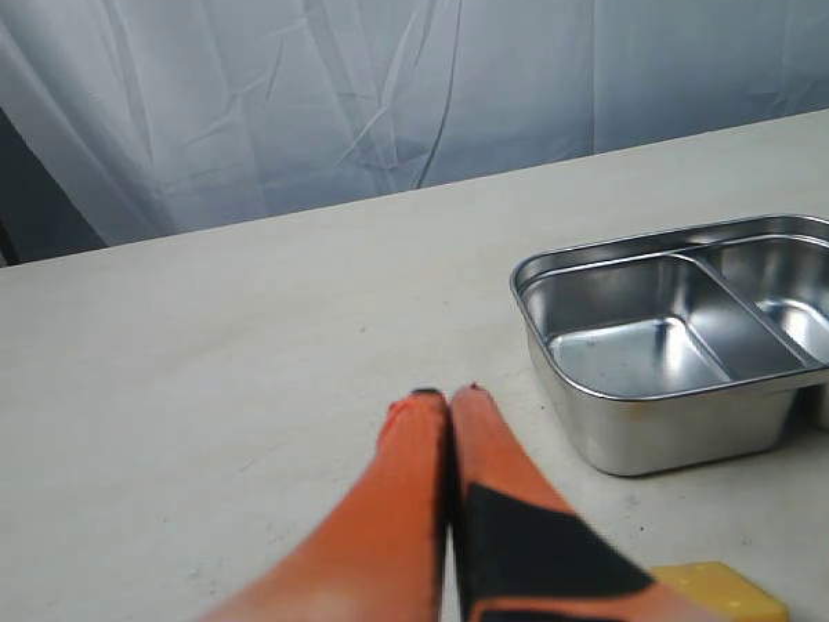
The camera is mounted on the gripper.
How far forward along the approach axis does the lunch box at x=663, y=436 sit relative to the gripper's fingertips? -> About 17.4 cm, forward only.
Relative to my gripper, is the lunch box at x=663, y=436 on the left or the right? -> right
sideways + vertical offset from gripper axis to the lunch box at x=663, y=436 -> It's 10.5 cm right and 12.1 cm down in the gripper's frame.
